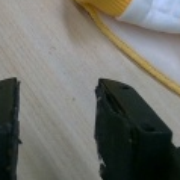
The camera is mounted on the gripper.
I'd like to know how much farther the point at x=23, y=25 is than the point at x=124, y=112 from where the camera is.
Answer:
It's 7.7 centimetres deeper.
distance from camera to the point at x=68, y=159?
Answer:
Depth: 14.2 centimetres.
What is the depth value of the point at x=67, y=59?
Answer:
16.0 centimetres.
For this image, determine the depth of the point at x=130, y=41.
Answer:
16.8 centimetres.
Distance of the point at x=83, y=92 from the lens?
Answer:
15.5 centimetres from the camera.
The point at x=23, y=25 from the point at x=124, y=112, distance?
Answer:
The distance is about 9.6 centimetres.
